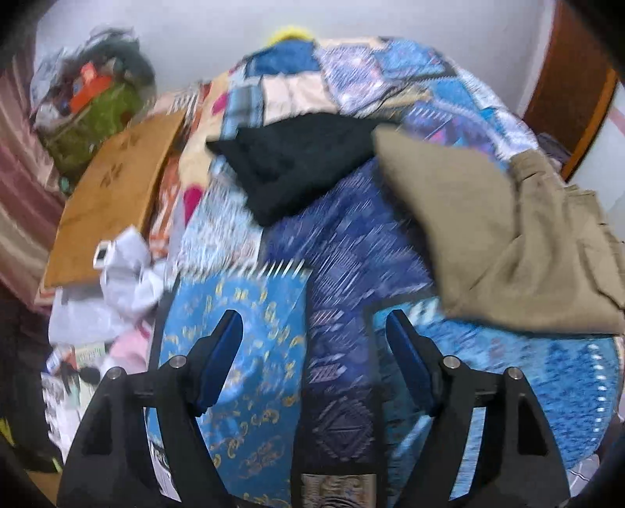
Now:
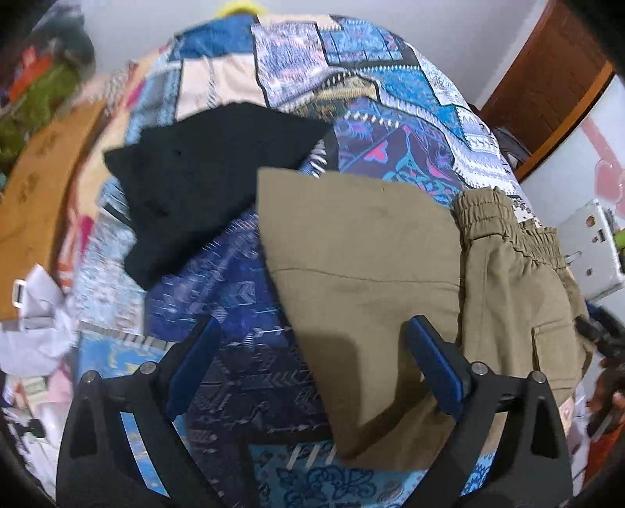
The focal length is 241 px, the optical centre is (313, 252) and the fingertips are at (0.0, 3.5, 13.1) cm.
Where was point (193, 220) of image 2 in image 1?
[308, 177]
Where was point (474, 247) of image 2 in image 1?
[524, 184]
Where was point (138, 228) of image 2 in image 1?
[248, 189]
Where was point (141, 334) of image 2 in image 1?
[256, 262]
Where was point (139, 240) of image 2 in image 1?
[249, 198]
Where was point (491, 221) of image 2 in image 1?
[535, 166]
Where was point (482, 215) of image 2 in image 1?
[528, 164]
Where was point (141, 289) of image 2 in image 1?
[258, 229]
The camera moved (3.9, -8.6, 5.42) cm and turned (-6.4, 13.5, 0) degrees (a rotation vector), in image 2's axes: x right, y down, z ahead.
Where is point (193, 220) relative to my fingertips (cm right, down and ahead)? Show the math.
Match in image 1: (308, 177)
Lens distortion: small
With the camera's turn undone = (308, 177) rotated by (6.4, -13.5, 0) degrees = (248, 143)
Shift in y = 143 - 220 = -77 px
Pixels from centre = 143 - 252 = -109 px
Depth = (focal length * move down - pixels from centre * move ahead) / shift = (241 * (-8.6) - (-109) * 5.42) / (-77) = (-2072.6 - (-590.78)) / (-77) = -1481.82 / (-77) = 19.2 cm
Right of the camera ≈ -10.6 cm
Down from the camera ≈ -2.7 cm
From the fingertips = (right, down, depth) - fingertips = (-10.6, -2.7, 19.2) - (0.0, 3.5, 13.1) = (-10.6, -6.2, 6.1) cm
Between the fingers? no
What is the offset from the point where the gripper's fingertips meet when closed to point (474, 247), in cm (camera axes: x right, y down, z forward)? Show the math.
Match in image 1: (524, 184)
Lens distortion: too large to triangulate
Estimated depth ≈ 13.6 cm
Right of the camera ≈ 10.8 cm
Down from the camera ≈ -0.3 cm
From the fingertips = (right, down, depth) - fingertips = (10.8, -0.3, 13.6) - (0.0, 3.5, 13.1) = (10.8, -3.8, 0.5) cm
Between the fingers? no
